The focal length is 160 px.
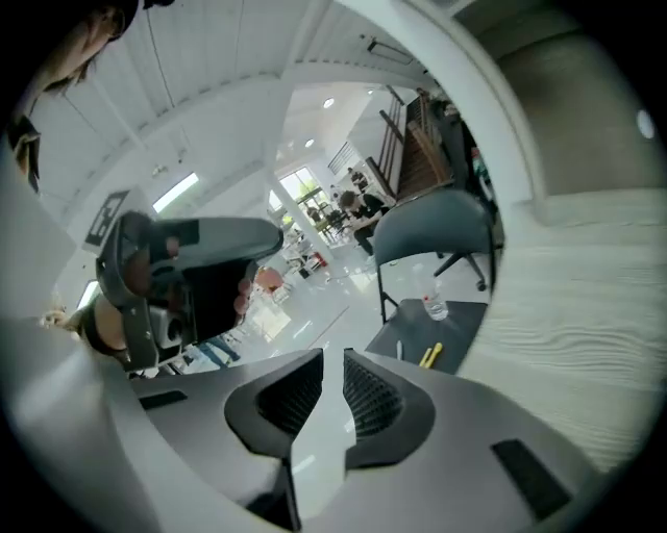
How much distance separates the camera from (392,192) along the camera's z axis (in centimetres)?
358.4

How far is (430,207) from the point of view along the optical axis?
1.342ft

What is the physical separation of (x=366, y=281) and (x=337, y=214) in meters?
2.31

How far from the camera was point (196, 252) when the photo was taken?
0.278ft

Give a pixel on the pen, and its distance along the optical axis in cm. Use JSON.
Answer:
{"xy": [399, 352], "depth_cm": 47.5}

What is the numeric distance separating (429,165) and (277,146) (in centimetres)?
312.6

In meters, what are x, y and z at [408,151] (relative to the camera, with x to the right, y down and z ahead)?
(1.960, -3.186, 3.406)

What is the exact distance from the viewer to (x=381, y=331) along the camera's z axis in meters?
0.62

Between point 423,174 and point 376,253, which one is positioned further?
point 423,174

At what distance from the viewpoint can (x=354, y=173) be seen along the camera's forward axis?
11.909ft

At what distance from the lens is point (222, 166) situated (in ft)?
6.83

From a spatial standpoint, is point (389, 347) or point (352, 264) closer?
point (389, 347)

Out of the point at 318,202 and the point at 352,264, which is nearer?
the point at 352,264

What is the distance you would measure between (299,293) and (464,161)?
128.95 inches

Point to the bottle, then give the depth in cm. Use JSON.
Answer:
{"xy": [435, 305], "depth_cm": 44.7}

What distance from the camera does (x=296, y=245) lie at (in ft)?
12.59

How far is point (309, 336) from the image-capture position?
5.898ft

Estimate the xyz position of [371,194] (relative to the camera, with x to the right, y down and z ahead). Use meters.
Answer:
(0.481, -0.998, 1.920)

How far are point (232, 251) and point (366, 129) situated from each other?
4984mm
